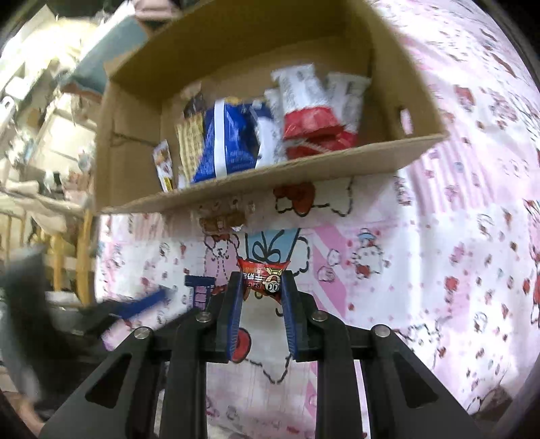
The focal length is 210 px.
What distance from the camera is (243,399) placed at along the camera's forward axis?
14.6 centimetres

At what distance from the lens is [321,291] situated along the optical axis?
0.15 metres

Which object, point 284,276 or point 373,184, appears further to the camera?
point 373,184

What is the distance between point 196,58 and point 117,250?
29.8cm

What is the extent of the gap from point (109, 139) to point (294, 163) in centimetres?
22.3

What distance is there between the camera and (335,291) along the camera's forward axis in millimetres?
149

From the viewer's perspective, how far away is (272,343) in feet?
0.52

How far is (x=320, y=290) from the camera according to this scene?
0.15 meters

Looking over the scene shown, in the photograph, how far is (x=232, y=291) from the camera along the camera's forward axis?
3.87 inches

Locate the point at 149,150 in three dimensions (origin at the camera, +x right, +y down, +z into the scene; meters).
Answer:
(-0.151, -0.101, 0.239)

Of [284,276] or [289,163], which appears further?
[284,276]

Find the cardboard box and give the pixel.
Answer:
[270,179]

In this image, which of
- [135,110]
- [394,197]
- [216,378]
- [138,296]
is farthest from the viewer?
[138,296]

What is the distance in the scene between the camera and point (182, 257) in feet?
0.71

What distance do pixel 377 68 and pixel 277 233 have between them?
0.546 feet

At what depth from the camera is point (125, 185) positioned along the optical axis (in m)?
0.20

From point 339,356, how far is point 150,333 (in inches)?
2.76

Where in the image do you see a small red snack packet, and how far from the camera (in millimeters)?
(262, 278), 122 millimeters

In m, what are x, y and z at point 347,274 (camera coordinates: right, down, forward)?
(0.066, 0.038, 0.148)
